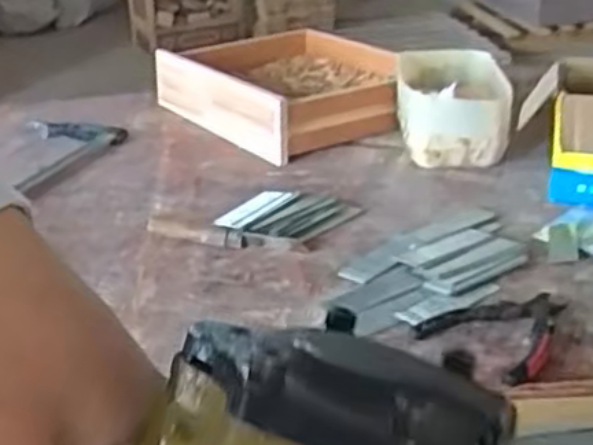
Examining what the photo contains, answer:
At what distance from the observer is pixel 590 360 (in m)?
0.834

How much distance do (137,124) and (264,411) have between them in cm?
129.0

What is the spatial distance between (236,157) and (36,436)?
1120 mm

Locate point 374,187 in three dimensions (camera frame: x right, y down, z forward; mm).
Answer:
(101, -48, 1238)

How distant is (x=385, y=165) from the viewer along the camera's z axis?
4.185ft

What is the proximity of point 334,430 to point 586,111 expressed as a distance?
37.46 inches

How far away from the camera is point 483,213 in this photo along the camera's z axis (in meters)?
1.111

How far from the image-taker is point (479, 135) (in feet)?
3.908

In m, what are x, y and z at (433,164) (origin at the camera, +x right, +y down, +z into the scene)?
(0.180, -0.080, 1.245)

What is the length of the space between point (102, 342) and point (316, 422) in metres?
0.084

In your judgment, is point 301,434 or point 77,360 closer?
point 301,434

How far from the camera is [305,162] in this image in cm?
128.5

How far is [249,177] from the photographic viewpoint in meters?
1.256

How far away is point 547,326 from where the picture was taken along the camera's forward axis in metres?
0.880

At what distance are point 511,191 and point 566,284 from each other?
0.223 meters

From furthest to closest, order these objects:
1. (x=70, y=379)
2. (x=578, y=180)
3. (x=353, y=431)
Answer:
(x=578, y=180)
(x=70, y=379)
(x=353, y=431)

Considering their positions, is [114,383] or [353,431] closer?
[353,431]

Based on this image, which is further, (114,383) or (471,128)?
(471,128)

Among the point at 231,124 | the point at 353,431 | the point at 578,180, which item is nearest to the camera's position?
the point at 353,431

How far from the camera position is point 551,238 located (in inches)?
41.25

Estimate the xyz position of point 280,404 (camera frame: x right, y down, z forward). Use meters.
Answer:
(-0.004, 0.038, 0.192)

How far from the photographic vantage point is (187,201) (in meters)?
1.195

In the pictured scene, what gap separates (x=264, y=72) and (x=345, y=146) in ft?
1.219
